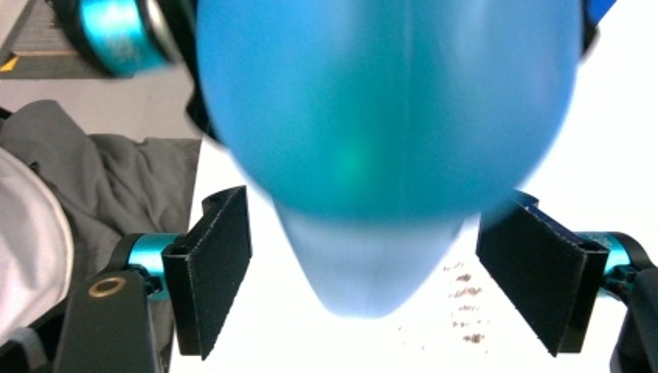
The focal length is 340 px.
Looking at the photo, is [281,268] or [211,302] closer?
[211,302]

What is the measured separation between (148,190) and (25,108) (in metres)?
0.142

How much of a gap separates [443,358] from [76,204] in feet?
1.187

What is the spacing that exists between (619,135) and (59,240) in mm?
536

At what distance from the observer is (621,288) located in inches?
2.37

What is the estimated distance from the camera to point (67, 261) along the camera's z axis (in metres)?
0.306

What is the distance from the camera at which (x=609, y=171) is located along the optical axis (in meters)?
0.307

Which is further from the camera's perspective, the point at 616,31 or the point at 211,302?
the point at 616,31

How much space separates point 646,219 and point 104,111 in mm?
1506

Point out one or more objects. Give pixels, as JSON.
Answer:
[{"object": "bottle", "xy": [388, 117]}]

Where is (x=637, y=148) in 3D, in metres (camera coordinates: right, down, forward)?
(0.289, -0.035, 0.314)

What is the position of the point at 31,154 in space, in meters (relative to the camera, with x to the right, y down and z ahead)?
(-0.287, -0.030, 0.324)

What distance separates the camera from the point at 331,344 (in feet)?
0.872

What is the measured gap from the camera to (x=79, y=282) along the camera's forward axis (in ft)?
1.029

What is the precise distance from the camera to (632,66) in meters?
0.351

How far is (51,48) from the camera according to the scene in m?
1.425

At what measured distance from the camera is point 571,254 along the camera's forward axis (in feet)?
0.205

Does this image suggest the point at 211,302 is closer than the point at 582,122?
Yes
